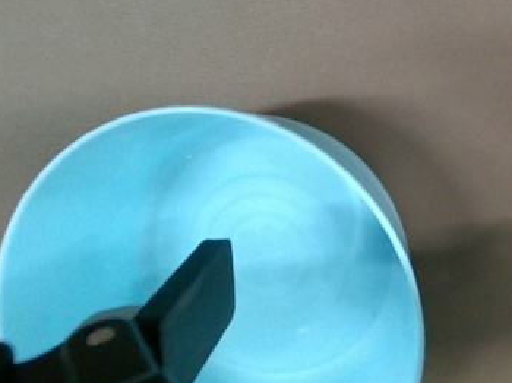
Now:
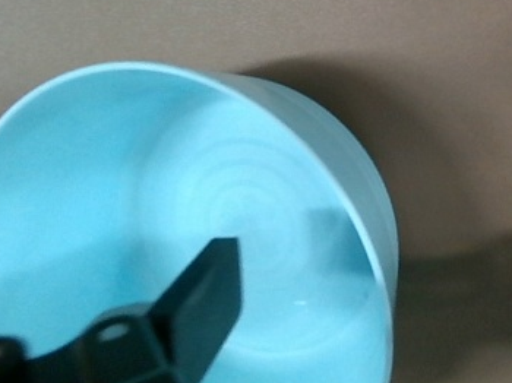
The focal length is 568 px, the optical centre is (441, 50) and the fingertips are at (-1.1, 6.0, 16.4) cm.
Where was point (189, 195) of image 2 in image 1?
[207, 225]
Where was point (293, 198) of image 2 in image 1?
[308, 225]
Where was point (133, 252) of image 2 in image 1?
[149, 277]
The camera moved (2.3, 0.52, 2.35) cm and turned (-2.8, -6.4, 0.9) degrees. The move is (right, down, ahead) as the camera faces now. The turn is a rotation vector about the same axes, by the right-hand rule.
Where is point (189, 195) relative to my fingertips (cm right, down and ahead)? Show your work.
Same point in image 1: (207, 225)
Lens distortion: small
Without the rotation = (207, 225) rotated by (2.8, 6.4, -0.9) degrees = (283, 192)
Parallax in x = 283 - 189 = 94 px
Pixels from centre = 283 - 441 = -158 px
Depth = (focal length * move right - pixels from centre * move ahead) / parallax = (568 * 2.3 - (-158) * 2.35) / 94 = (1306.4 - (-371.3)) / 94 = 1677.7 / 94 = 17.8 cm
Right of the camera = (x - centre x) * depth / focal length = (189 - 441) * 17.8 / 568 = -7.9 cm
Down from the camera = (y - centre y) * depth / focal length = (195 - 50) * 17.8 / 568 = 4.5 cm
Offset = (right, down, depth) - fingertips = (-7.9, 4.5, 17.8) - (-1.1, 6.0, 16.4) = (-6.8, -1.5, 1.4) cm
Between the fingers? no
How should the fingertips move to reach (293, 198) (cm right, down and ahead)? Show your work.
Same point in image 1: (308, 225)
Lens distortion: small
Without the rotation = (308, 225) rotated by (2.8, 6.4, -0.9) degrees = (377, 193)
Parallax in x = 377 - 293 = 84 px
Pixels from centre = 377 - 441 = -64 px
Depth = (focal length * move right - pixels from centre * move ahead) / parallax = (568 * 2.3 - (-64) * 2.35) / 84 = (1306.4 - (-150.4)) / 84 = 1456.8 / 84 = 17.3 cm
Right of the camera = (x - centre x) * depth / focal length = (293 - 441) * 17.3 / 568 = -4.5 cm
Down from the camera = (y - centre y) * depth / focal length = (198 - 50) * 17.3 / 568 = 4.5 cm
Offset = (right, down, depth) - fingertips = (-4.5, 4.5, 17.3) - (-1.1, 6.0, 16.4) = (-3.4, -1.5, 0.9) cm
Between the fingers? maybe
